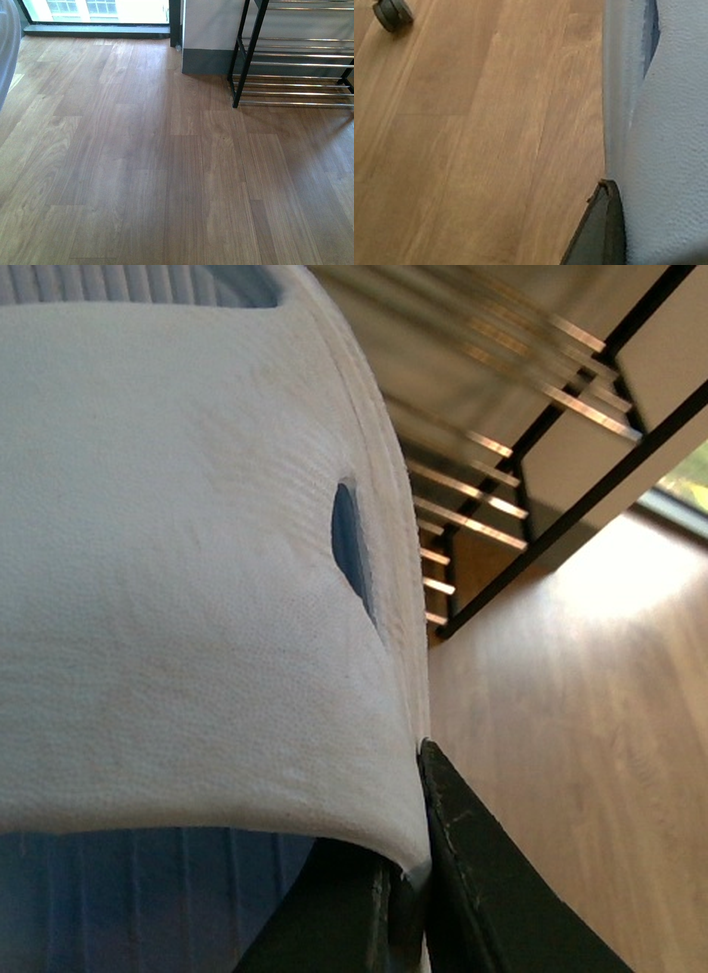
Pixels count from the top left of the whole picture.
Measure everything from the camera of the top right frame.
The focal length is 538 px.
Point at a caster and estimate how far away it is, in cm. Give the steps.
Location: (393, 12)
Endpoints: (380, 22), (405, 3)
Apparent size = sqrt((405 - 380)**2 + (22 - 3)**2) = 31 px
Actual size ~ 4.8 cm
Depth = focal length * actual size / apparent size = 538 * 4.8 / 31 = 83.3 cm
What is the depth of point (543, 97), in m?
0.688
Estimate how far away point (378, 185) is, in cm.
68.2
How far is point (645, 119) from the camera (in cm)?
8.1
